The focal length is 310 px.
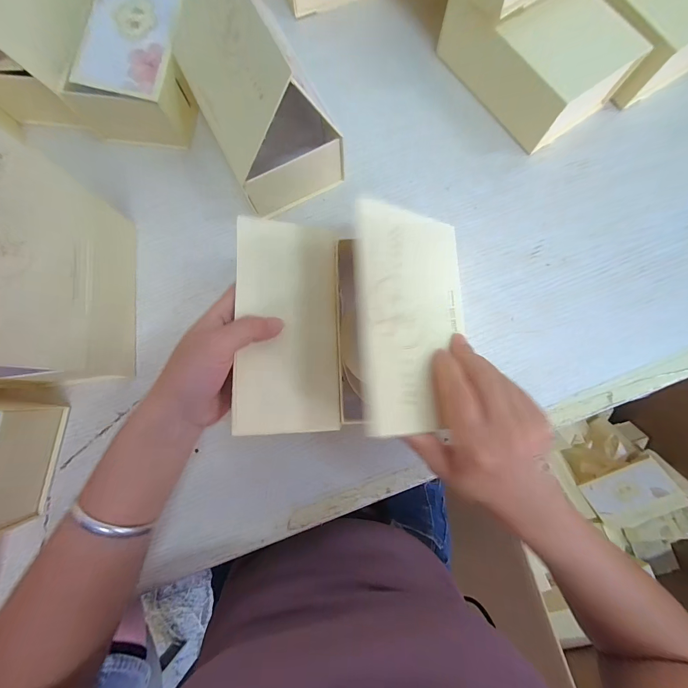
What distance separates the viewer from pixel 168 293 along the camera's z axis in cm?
31.9

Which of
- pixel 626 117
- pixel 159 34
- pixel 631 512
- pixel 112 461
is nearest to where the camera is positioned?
pixel 112 461

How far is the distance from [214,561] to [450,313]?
0.296 metres

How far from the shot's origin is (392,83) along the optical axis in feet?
1.154

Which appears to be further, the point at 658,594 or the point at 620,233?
the point at 620,233

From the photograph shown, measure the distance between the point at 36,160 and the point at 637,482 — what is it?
1062 mm

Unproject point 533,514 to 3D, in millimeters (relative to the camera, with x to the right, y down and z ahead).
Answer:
(124, 111, 206)

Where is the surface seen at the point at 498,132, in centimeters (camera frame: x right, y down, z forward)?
(16.3, -22.3, 33.2)

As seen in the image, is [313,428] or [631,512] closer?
[313,428]

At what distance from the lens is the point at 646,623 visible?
0.753 feet

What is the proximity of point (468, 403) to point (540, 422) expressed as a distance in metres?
0.046

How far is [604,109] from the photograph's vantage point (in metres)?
0.336

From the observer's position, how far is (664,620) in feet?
0.762

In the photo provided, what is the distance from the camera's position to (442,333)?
0.235 meters

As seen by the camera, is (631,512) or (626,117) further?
(631,512)

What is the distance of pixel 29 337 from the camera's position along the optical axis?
21.7cm

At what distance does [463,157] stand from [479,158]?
0.054 feet

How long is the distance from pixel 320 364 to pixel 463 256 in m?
0.192

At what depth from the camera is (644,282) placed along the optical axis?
1.015 ft

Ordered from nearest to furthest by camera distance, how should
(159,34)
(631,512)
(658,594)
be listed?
1. (658,594)
2. (159,34)
3. (631,512)

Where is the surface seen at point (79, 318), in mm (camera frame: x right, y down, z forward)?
(-211, -20, 251)

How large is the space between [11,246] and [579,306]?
465 mm

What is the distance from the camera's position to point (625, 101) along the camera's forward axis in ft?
1.065
